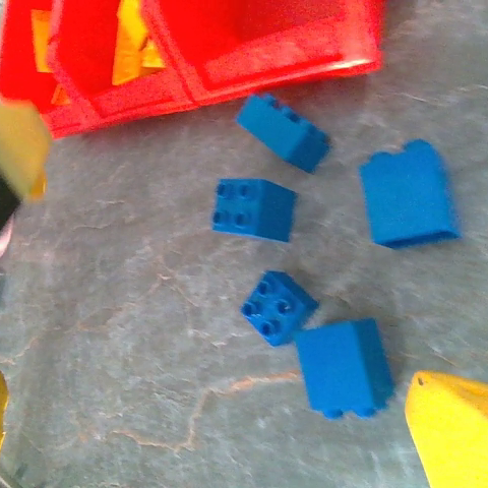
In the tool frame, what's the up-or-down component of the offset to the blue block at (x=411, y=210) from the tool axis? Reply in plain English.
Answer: 0.9 cm up relative to the gripper axis.
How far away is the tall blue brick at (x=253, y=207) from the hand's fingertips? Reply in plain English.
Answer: Distance is 13.8 cm.
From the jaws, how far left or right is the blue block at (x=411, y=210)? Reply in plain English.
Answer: Something like 8.8 cm to the right.
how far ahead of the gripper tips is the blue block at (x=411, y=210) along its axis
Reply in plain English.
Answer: 9.1 cm in the pointing direction.
